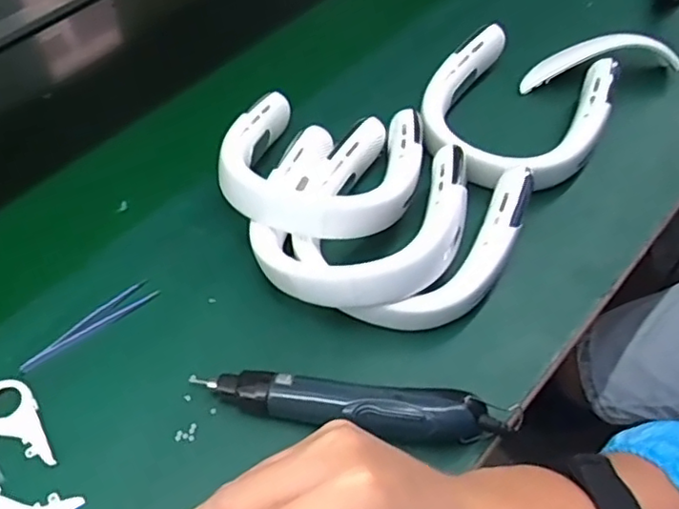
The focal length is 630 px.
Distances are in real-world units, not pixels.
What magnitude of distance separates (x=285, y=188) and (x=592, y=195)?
1.078 ft

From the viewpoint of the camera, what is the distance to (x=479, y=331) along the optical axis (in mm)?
566

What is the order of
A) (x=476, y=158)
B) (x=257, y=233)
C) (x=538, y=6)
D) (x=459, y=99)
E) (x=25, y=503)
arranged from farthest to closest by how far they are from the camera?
1. (x=538, y=6)
2. (x=459, y=99)
3. (x=476, y=158)
4. (x=257, y=233)
5. (x=25, y=503)

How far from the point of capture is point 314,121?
68.3 cm

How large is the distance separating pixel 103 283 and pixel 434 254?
312 mm

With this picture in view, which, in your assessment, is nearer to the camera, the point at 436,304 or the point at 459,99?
the point at 436,304

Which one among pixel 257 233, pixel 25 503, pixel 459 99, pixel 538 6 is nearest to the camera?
pixel 25 503

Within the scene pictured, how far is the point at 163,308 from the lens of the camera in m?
0.572

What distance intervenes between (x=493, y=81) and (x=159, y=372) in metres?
0.518

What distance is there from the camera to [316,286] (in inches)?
20.31

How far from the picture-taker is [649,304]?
883mm

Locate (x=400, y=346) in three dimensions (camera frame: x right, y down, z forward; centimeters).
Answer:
(5.3, 8.2, 56.3)

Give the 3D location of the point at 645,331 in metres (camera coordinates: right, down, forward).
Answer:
(0.393, 0.099, 0.838)

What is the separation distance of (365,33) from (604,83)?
28.8cm

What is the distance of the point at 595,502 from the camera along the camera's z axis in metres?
0.286

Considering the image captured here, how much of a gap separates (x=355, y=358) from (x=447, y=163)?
0.200 m

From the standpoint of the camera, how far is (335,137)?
0.666 m

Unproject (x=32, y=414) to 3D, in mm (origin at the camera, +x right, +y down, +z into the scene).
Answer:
(-253, 132, 507)

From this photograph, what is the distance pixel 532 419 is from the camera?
4.642ft

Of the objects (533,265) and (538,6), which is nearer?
(533,265)

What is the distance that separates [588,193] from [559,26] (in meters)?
0.340

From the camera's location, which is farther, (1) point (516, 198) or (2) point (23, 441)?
(1) point (516, 198)

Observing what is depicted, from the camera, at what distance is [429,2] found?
85.9cm
